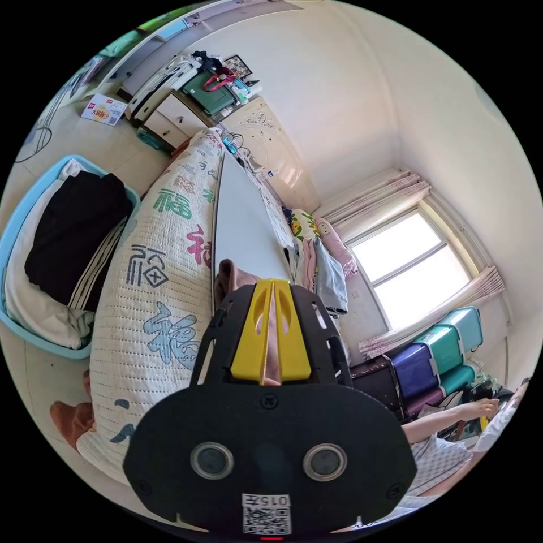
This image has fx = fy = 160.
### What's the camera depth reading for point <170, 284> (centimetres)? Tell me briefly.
Roughly 20.9 cm.

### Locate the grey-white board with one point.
<241, 226>

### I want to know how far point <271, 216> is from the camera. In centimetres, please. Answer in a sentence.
Its depth is about 121.3 cm.

